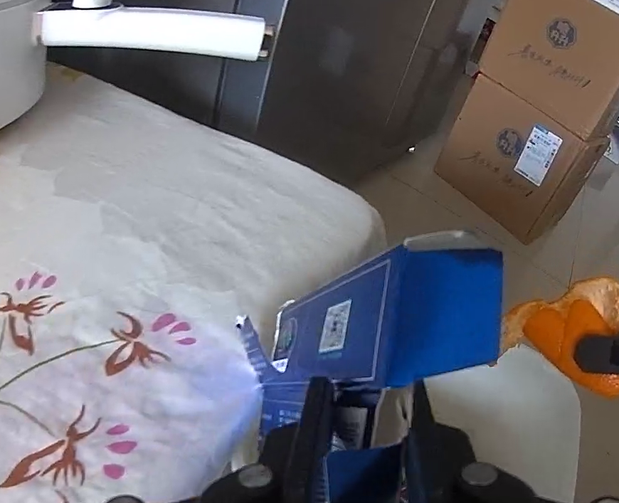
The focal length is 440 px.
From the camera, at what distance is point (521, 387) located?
1.098 feet

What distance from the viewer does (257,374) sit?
0.20 metres

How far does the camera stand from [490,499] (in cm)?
6.3

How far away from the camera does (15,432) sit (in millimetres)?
147

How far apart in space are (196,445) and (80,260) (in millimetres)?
130

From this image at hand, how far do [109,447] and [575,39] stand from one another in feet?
3.33

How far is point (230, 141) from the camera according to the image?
0.36 metres

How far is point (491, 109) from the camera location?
0.93 meters

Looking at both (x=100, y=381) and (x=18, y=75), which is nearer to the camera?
(x=100, y=381)

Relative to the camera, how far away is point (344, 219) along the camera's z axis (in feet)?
1.03

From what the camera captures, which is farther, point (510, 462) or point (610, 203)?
point (610, 203)

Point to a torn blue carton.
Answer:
[406, 320]

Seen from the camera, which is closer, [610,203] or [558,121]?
[558,121]

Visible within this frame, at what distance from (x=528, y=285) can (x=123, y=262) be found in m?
0.84

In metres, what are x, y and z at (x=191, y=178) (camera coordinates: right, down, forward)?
(-0.087, -0.054, 0.312)

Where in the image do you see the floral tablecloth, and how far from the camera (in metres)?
(100,263), 0.231 metres

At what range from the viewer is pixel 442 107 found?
3.684 feet

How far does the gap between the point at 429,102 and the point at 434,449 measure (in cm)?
102.7

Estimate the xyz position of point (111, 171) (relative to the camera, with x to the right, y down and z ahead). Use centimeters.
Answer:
(-14.9, -6.1, 30.0)
